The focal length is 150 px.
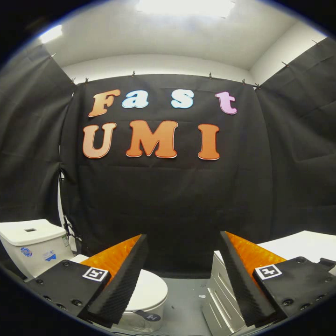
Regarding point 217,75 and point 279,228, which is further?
point 217,75

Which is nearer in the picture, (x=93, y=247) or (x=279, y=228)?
(x=279, y=228)

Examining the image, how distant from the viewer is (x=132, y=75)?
145.2 cm

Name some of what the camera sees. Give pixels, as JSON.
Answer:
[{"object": "toilet", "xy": [35, 249]}]

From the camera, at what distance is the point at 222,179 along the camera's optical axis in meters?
1.26

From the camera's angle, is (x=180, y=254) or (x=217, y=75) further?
(x=217, y=75)

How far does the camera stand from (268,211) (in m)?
1.16

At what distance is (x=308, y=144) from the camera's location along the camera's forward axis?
2.532ft

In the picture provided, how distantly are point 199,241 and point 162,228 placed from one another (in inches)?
15.09

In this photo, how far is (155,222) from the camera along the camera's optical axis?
1292mm

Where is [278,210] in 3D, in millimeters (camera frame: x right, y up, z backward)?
(1032, -463, -1084)

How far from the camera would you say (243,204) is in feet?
4.01

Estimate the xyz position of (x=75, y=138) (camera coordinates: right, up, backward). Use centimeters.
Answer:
(-105.1, 37.1, -141.3)

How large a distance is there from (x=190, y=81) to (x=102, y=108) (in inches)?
40.52

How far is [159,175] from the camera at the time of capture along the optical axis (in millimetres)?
1309

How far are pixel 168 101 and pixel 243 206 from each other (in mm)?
1388

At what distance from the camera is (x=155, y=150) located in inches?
52.02

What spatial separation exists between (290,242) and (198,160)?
1.03 metres
